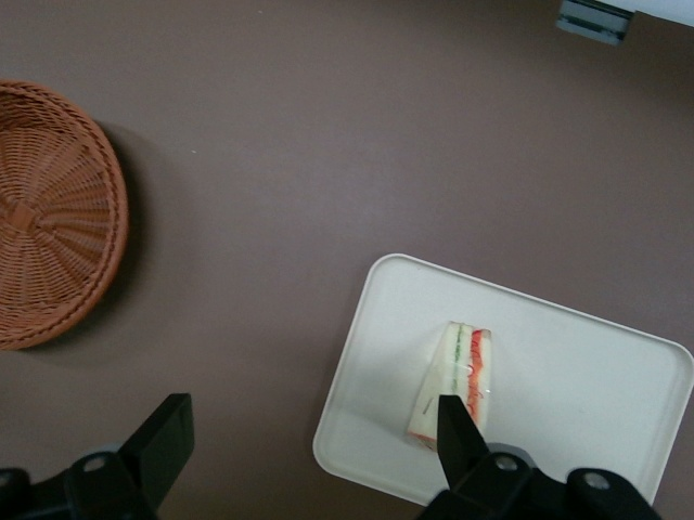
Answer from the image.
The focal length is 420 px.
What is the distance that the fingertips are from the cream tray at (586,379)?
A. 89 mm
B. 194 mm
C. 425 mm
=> C.
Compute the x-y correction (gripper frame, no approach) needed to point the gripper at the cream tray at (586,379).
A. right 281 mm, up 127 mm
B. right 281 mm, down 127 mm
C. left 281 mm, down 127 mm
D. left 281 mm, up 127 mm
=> B.
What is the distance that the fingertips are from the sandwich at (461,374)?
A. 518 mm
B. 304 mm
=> B.
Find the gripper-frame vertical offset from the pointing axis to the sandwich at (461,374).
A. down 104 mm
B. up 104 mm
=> A.
